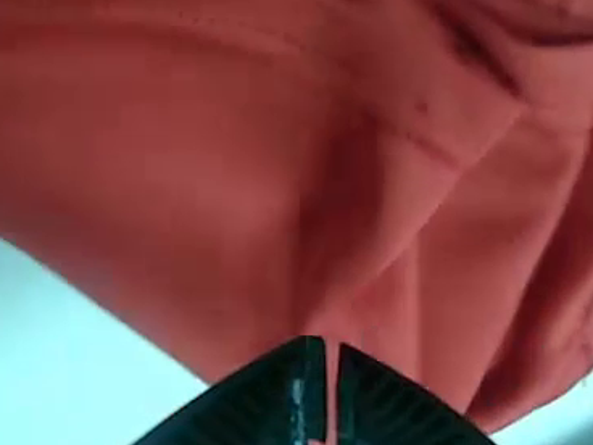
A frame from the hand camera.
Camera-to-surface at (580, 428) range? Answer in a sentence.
The camera is 6.7 in from the surface at (580, 428).
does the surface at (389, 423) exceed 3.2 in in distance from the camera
yes
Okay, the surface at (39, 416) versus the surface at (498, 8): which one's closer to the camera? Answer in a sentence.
The surface at (498, 8) sits closer.
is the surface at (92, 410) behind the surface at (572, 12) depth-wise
yes
